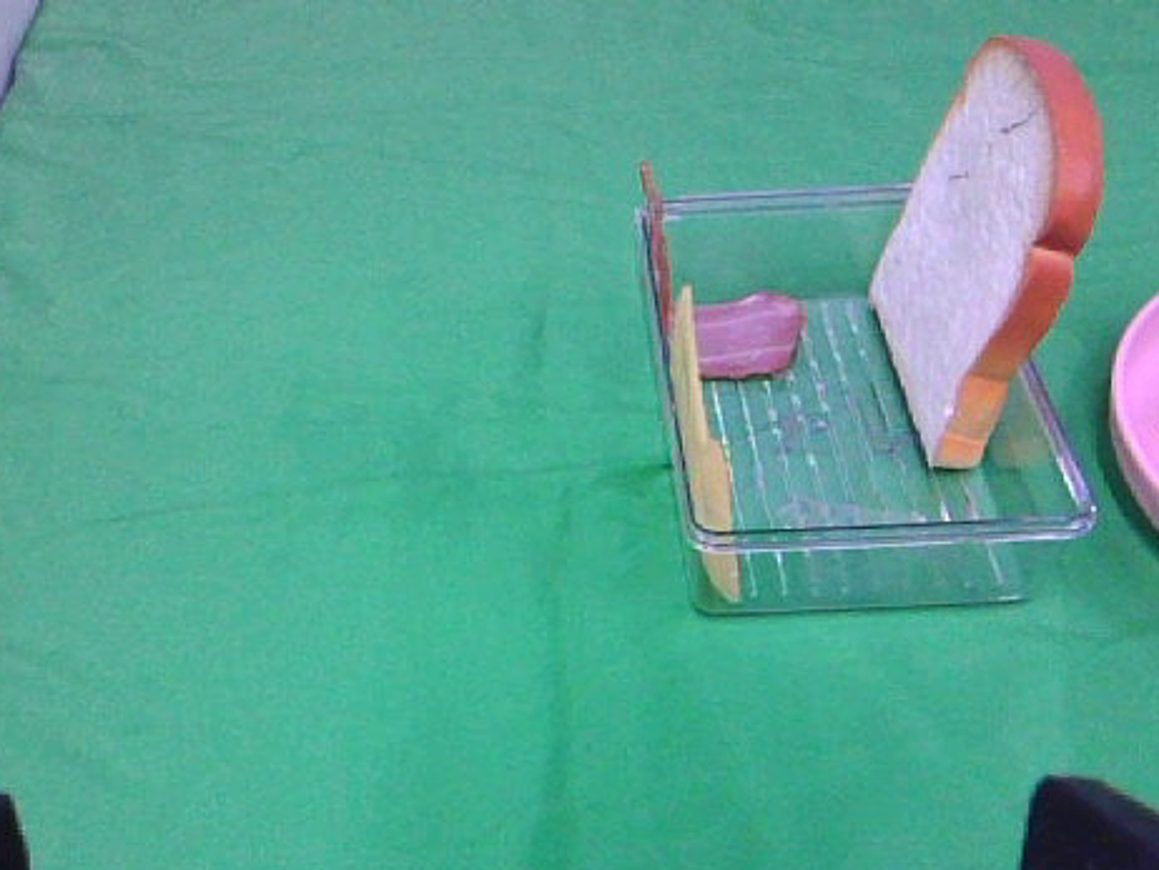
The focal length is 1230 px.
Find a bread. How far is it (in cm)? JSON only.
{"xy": [974, 264], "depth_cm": 44.6}
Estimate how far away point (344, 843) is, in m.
0.387
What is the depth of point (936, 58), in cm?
67.5
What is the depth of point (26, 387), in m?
0.525
